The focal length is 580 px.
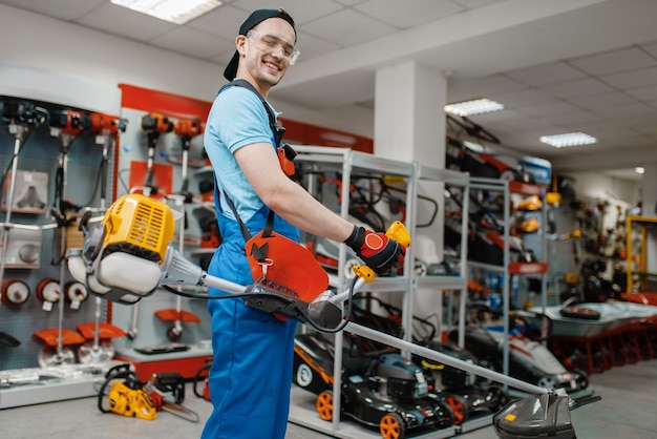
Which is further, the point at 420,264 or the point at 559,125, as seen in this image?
the point at 559,125

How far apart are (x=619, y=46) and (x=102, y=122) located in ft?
14.9

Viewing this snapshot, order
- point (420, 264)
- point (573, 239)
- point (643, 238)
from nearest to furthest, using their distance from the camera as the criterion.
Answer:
point (420, 264) < point (643, 238) < point (573, 239)

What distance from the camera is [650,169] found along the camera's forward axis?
36.6 feet

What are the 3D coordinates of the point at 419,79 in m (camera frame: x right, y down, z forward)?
(0.87, -1.35, 5.61)

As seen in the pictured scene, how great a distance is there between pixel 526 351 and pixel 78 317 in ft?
13.9

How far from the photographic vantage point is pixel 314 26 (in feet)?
17.4

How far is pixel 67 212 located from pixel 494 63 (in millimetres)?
4143

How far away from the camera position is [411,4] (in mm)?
4801

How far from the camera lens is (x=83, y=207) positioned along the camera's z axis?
5293 mm

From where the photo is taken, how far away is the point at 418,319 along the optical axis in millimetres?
5297

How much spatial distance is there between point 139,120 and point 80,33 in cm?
94

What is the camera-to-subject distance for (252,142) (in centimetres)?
158

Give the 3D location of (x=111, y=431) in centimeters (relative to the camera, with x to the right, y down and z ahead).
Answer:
(-146, 143, 393)

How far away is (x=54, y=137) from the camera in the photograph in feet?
17.2

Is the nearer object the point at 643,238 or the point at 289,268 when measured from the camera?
the point at 289,268

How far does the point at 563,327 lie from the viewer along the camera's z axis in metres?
6.60

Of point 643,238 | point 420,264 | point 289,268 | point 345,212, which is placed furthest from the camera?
point 643,238

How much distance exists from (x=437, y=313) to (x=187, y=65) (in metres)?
3.68

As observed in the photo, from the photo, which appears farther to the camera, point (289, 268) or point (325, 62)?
point (325, 62)

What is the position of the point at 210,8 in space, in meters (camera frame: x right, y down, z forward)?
(-1.01, -1.81, 5.00)

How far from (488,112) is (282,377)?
24.1ft

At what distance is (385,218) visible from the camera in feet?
19.0
